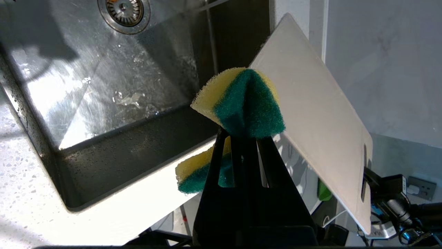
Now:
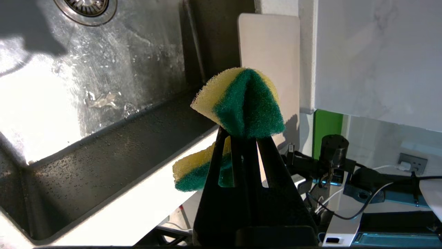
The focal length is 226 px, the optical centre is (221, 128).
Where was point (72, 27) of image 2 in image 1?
[111, 34]
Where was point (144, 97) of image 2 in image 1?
[164, 100]
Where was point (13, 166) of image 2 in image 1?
[48, 148]
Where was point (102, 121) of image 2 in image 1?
[126, 118]
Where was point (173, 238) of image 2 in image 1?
[177, 242]
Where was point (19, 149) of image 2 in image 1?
[55, 134]
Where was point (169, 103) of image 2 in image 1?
[186, 108]
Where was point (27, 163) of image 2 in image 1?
[59, 148]
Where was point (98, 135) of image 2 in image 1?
[121, 130]
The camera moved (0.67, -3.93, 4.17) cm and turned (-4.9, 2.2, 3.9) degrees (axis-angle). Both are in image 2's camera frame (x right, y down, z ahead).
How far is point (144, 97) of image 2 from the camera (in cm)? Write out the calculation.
In image 1: (164, 100)
Lens distortion: small
Corrected for the turn = (164, 100) rotated by (4.9, -2.2, -3.9) degrees = (151, 84)
Parallax in y = 84 - 97 = -13 px
Pixels from centre = 84 - 128 = -44 px
Depth = (focal length * move down - pixels from centre * move ahead) / parallax = (226 * (-3.93) - (-44) * 4.17) / (-13) = (-888.18 - (-183.48)) / (-13) = -704.7 / (-13) = 54.2 cm
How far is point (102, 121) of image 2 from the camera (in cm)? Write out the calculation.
In image 1: (126, 118)
Lens distortion: small
Corrected for the turn = (126, 118) rotated by (4.9, -2.2, -3.9) degrees = (114, 105)
Parallax in y = 105 - 121 = -16 px
Pixels from centre = 105 - 128 = -23 px
Depth = (focal length * move down - pixels from centre * move ahead) / parallax = (226 * (-3.93) - (-23) * 4.17) / (-16) = (-888.18 - (-95.91)) / (-16) = -792.27 / (-16) = 49.5 cm
